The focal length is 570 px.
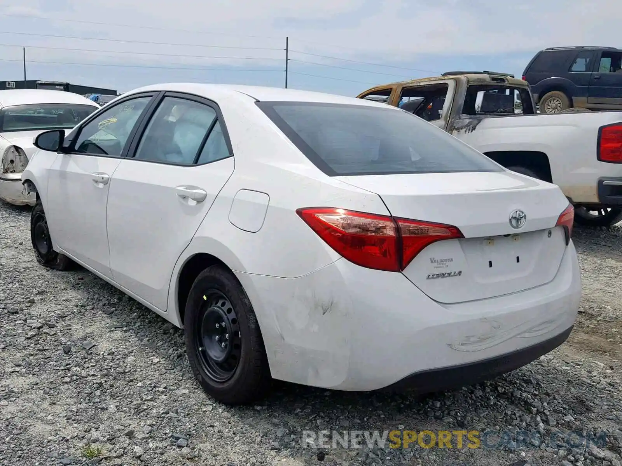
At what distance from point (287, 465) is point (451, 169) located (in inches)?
60.7

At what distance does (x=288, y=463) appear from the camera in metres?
2.37

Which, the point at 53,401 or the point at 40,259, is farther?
the point at 40,259

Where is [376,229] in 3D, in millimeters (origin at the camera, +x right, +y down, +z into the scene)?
(249, -12, 2135)

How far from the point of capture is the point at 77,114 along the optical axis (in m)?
8.30

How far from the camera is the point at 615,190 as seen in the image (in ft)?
18.5

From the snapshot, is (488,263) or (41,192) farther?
(41,192)

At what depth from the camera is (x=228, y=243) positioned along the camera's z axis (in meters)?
2.51

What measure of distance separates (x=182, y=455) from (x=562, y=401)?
6.31 ft

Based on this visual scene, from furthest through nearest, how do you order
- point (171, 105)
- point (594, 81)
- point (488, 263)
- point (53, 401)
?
point (594, 81) → point (171, 105) → point (53, 401) → point (488, 263)

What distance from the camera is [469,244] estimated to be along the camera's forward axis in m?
2.28

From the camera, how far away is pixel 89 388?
2.93 metres

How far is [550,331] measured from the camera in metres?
2.55

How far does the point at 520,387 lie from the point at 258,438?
57.4 inches

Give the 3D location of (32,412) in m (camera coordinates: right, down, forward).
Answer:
(-1.33, 0.85, 2.69)

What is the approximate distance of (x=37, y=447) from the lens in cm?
243

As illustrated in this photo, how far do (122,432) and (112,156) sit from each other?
1.81 metres

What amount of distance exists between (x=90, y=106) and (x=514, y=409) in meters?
7.64

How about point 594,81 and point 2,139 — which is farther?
point 594,81

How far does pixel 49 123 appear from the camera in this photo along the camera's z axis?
26.4 feet

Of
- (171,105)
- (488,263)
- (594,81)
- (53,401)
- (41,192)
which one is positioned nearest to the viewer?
(488,263)

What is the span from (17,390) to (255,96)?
1.95m

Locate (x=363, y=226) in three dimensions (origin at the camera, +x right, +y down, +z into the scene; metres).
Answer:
(0.20, -0.03, 2.14)
